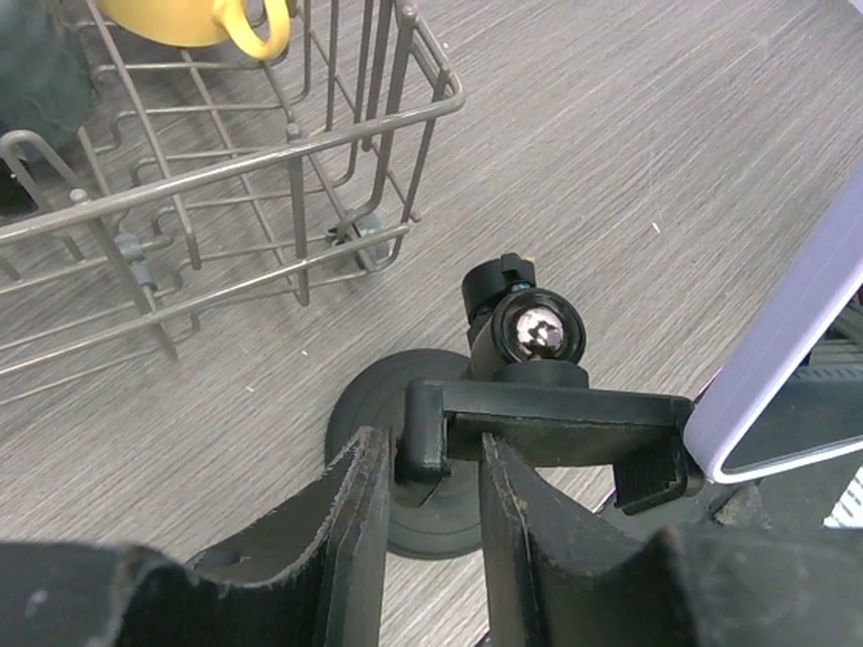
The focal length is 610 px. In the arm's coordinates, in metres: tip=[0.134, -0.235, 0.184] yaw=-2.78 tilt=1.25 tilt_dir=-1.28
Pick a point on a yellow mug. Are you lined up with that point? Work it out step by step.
Yellow mug: at (169, 22)
Going straight down, the gripper lands at: (433, 449)
Gap right in the picture: about -0.117 m
Gap up in the picture: about 0.239 m
Picture right, in the arm's axes = (cos(yaw), sin(yaw)) = (cos(-2.78), sin(-2.78)) = (-0.935, -0.354)
Picture up, in the arm's axes = (-sin(yaw), cos(yaw)) = (0.354, -0.935)
Move = gap right * picture right + gap up * picture up = -0.117 * (-0.935, -0.354) + 0.239 * (0.354, -0.935) = (0.194, -0.182) m
New position = tip + move = (0.134, -0.235) + (0.194, -0.182) = (0.328, -0.417) m
Distance to move = sqrt(0.194^2 + (-0.182)^2) = 0.266 m
Lined up (within 0.02 m)? 0.266 >= 0.02, so no
